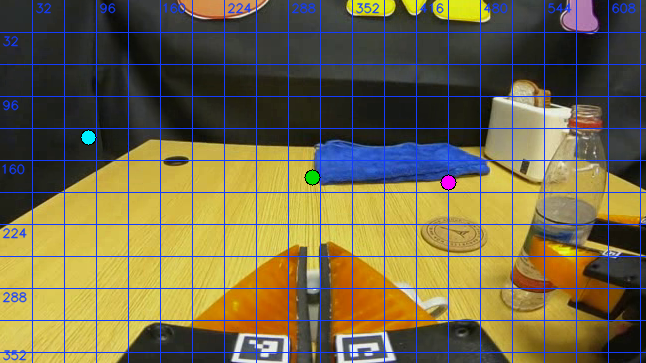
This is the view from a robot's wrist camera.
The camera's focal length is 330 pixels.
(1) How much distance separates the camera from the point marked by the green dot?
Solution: 22.5 inches
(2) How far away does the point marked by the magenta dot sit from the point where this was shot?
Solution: 22.1 inches
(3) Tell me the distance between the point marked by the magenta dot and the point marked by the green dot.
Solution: 9.8 inches
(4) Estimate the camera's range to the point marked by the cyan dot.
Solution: 26.8 inches
